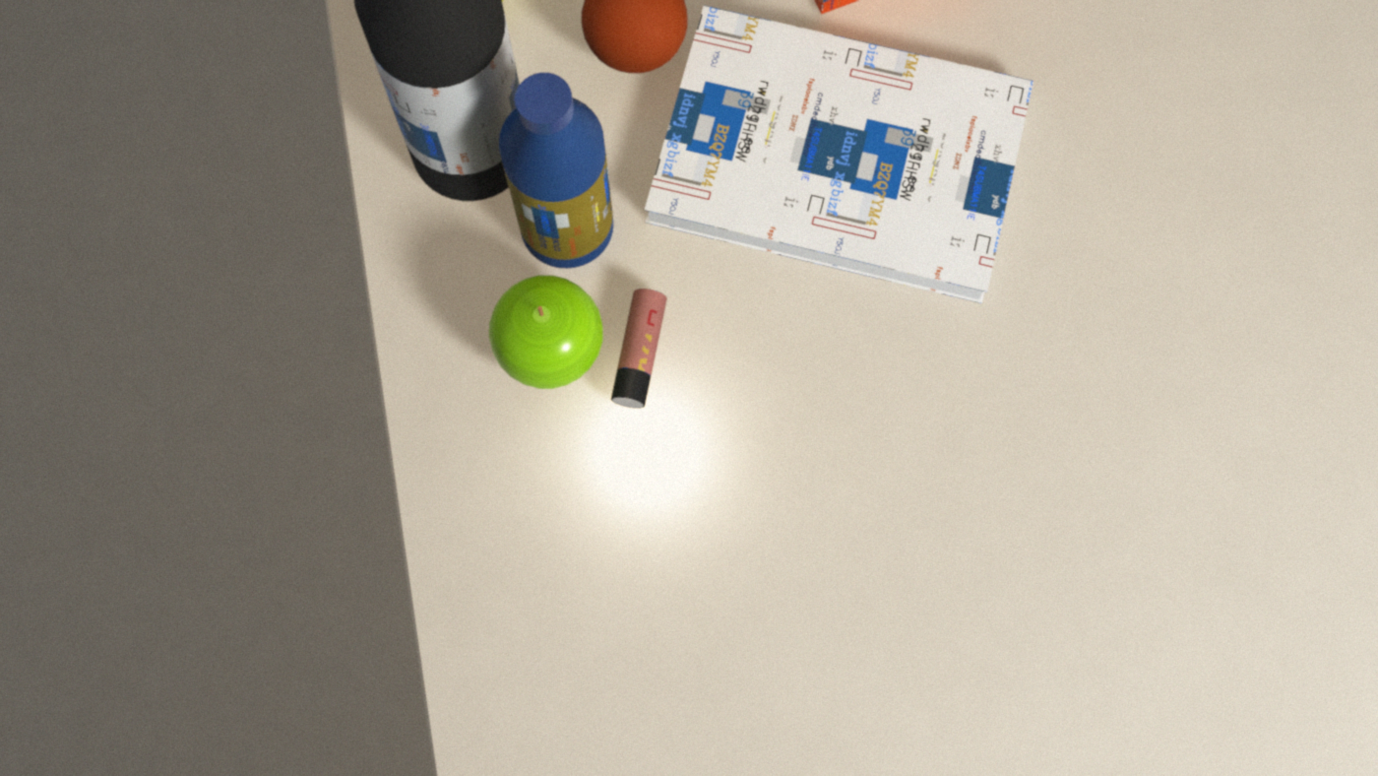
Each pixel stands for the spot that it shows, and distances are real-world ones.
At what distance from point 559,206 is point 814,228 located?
168 mm

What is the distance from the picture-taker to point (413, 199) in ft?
3.382

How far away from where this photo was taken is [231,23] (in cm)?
199.5

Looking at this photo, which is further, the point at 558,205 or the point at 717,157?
the point at 717,157

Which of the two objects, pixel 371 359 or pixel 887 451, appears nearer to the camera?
pixel 887 451

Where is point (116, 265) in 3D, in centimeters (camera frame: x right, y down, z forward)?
(-66.2, -14.2, 190.2)

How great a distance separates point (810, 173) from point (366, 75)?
0.293 m

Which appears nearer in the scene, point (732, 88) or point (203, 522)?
point (732, 88)

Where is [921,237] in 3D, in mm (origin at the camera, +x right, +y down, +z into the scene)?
(142, -91, 1000)

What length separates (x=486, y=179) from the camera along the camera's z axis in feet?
3.300

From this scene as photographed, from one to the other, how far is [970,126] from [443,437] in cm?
37.6

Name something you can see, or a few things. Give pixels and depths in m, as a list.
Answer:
- battery [639, 349]: 0.979 m

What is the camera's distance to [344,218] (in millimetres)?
1919

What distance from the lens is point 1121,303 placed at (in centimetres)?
100.9

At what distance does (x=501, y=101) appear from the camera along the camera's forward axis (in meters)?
0.937

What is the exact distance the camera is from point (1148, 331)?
1.004 metres

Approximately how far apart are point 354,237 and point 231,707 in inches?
21.56

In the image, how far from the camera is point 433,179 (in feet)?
3.320
